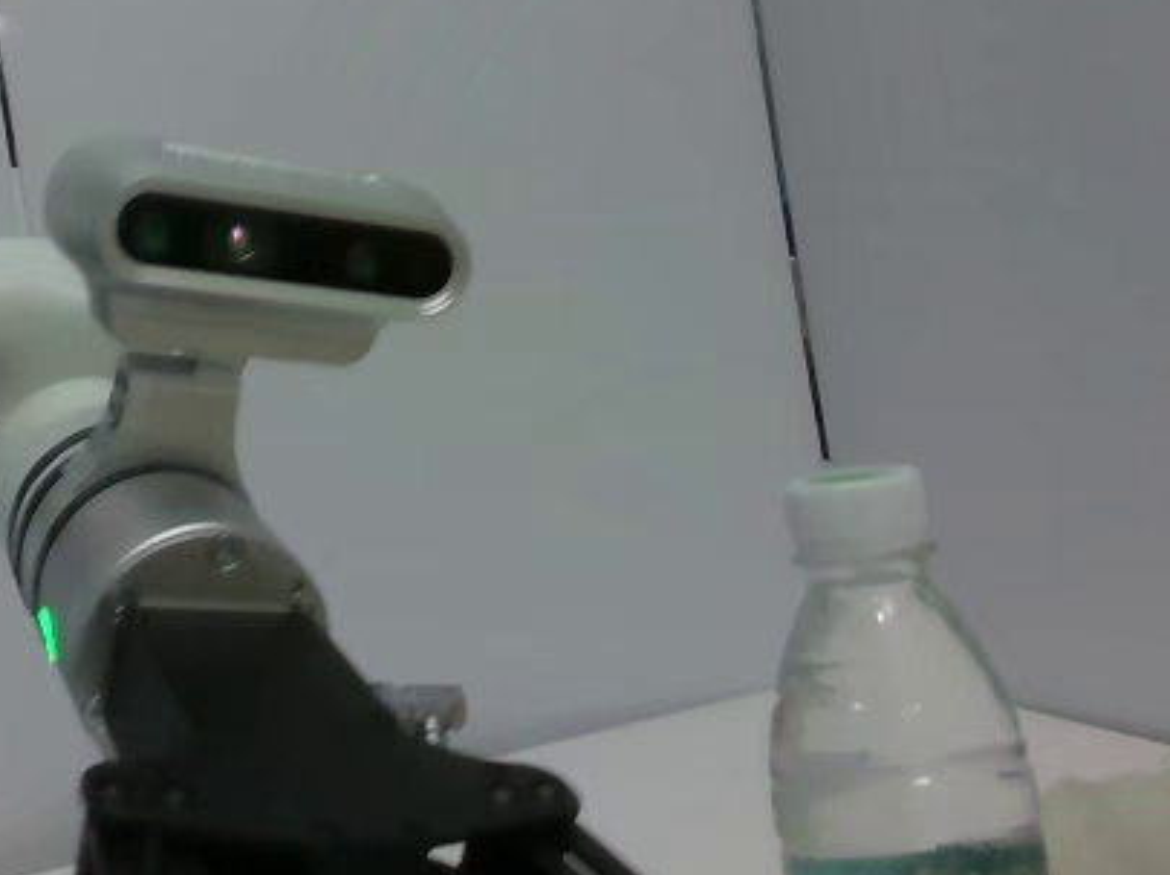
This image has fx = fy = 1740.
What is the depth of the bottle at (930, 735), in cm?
39.1
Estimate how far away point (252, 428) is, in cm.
87.8
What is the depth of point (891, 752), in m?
0.398
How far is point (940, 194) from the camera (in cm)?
83.8
